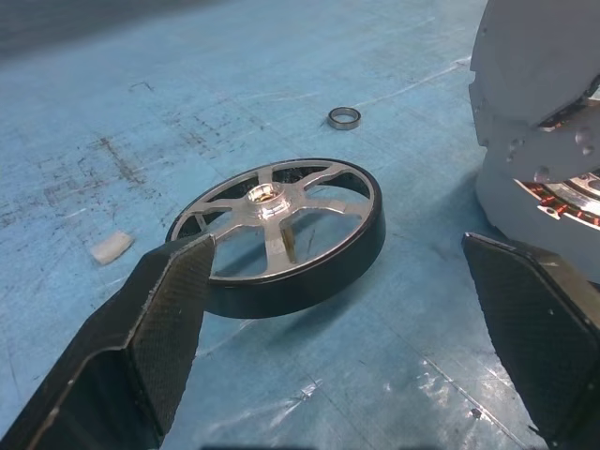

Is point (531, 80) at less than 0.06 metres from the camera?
no

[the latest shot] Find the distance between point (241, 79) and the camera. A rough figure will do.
0.27 metres

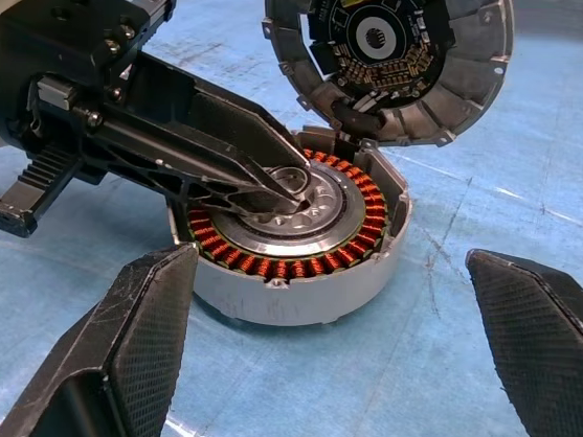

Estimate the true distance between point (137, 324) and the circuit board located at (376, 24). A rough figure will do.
0.13 metres

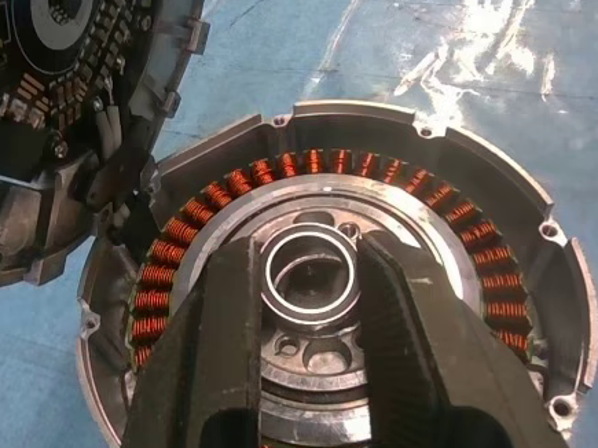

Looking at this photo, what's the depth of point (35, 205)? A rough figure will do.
0.09 metres

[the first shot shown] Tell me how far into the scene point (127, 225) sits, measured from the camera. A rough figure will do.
0.18 metres

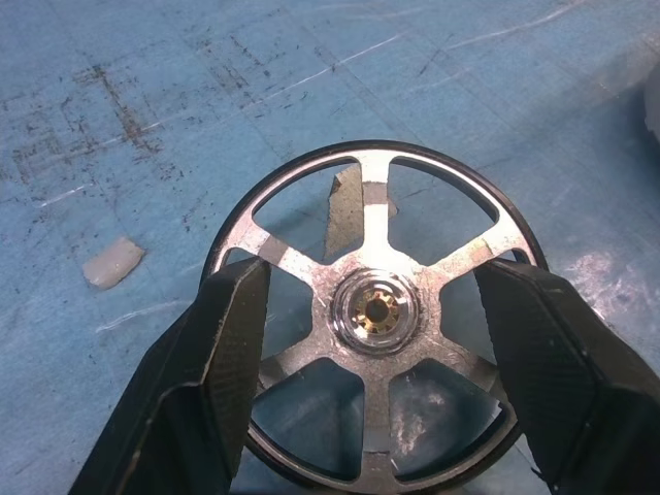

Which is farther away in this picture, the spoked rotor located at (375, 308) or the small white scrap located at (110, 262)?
the small white scrap

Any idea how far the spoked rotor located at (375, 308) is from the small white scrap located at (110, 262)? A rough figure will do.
0.09 metres

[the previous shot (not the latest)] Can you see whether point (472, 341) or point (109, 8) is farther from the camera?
point (109, 8)

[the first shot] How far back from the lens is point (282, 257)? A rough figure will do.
0.12 metres

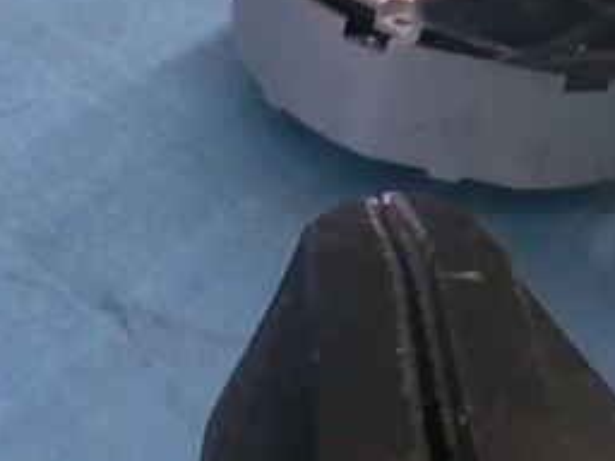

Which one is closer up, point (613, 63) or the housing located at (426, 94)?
point (613, 63)

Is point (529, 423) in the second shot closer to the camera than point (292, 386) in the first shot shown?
yes

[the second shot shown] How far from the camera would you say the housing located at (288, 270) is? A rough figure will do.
0.14 metres

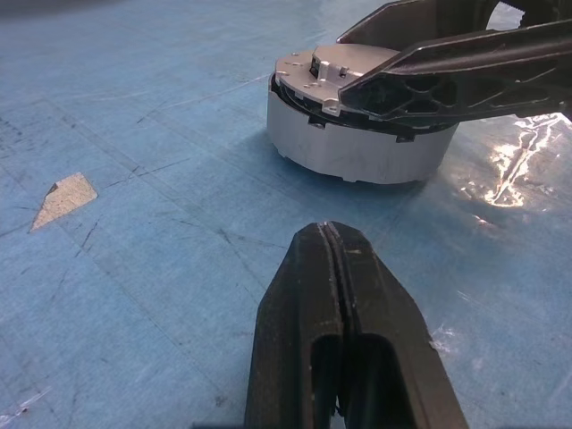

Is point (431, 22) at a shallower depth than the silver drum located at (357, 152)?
no

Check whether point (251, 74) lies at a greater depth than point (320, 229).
yes

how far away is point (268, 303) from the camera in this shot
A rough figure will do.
0.07 metres

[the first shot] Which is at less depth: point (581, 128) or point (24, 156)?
point (581, 128)

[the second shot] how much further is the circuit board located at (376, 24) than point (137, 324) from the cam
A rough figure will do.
0.08 metres

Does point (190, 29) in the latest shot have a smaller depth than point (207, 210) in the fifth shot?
no

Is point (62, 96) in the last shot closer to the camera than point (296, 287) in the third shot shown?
no

